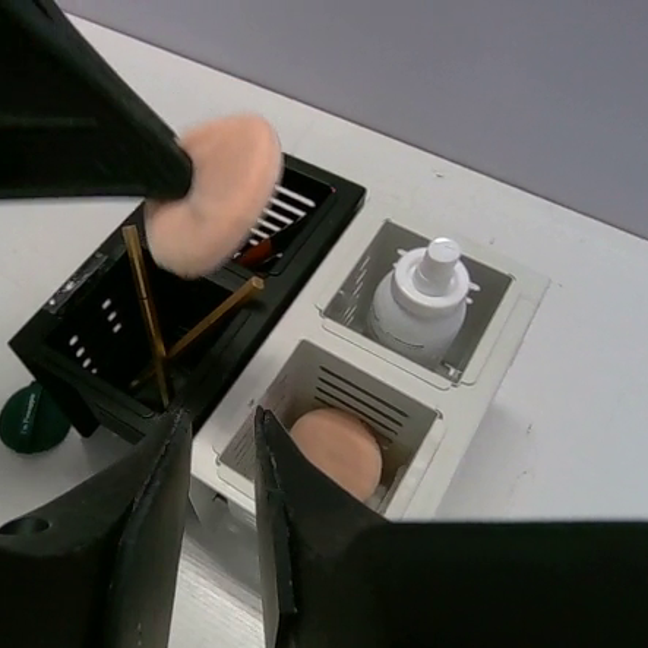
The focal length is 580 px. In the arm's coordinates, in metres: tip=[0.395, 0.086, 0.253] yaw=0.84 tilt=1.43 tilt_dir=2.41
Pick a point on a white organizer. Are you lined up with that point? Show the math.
White organizer: at (319, 359)
Where the gripper would land if lowered straight down: (244, 586)
Error right in the image ≈ 0.041 m
Error up in the image ≈ 0.088 m
Image right, in the arm's axes = (cos(yaw), sin(yaw)) = (cos(0.84), sin(0.84)) = (0.667, 0.745)
Image up, in the arm's axes = (-sin(yaw), cos(yaw)) = (-0.745, 0.667)
Move = error right × image right + error up × image up = 0.041 × (0.667, 0.745) + 0.088 × (-0.745, 0.667) = (-0.038, 0.089) m
Goal = tip + move = (0.395, 0.086) + (-0.038, 0.089) = (0.357, 0.175) m
Distance to move = √((-0.038)² + 0.089²) = 0.097 m
Lined up (within 0.02 m)? 0.097 ≥ 0.02, so no
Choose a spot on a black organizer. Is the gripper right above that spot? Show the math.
Black organizer: at (81, 344)
Where the gripper would land if lowered straight down: (244, 586)
Error right in the image ≈ -0.089 m
Error up in the image ≈ 0.110 m
Image right, in the arm's axes = (cos(yaw), sin(yaw)) = (cos(0.84), sin(0.84)) = (0.667, 0.745)
Image up, in the arm's axes = (-sin(yaw), cos(yaw)) = (-0.745, 0.667)
Move = error right × image right + error up × image up = -0.089 × (0.667, 0.745) + 0.110 × (-0.745, 0.667) = (-0.141, 0.007) m
Goal = tip + move = (0.395, 0.086) + (-0.141, 0.007) = (0.254, 0.093) m
Distance to move = √((-0.141)² + 0.007²) = 0.141 m
Lined up (within 0.02 m)? 0.141 ≥ 0.02, so no
